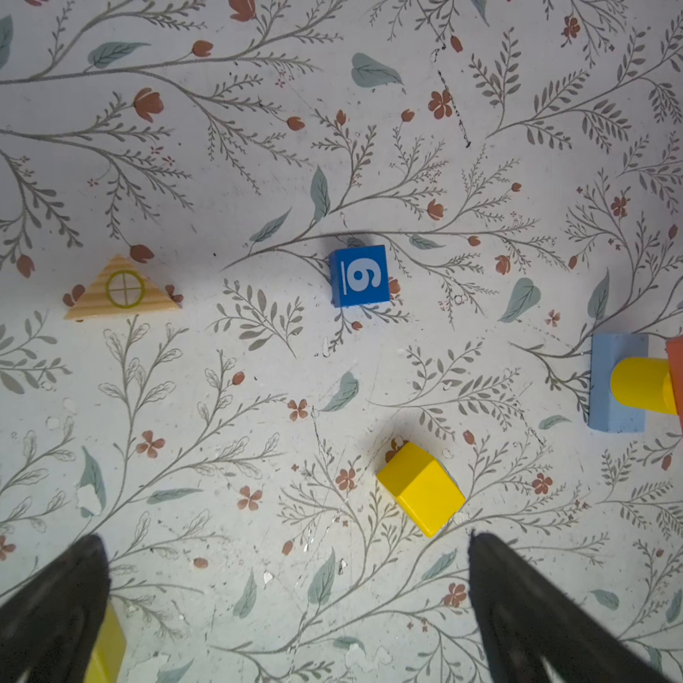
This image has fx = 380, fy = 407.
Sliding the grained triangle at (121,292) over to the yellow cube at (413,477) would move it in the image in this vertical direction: down.
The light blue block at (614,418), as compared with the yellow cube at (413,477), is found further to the right in the image.
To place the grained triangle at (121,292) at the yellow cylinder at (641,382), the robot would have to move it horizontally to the right in the image.
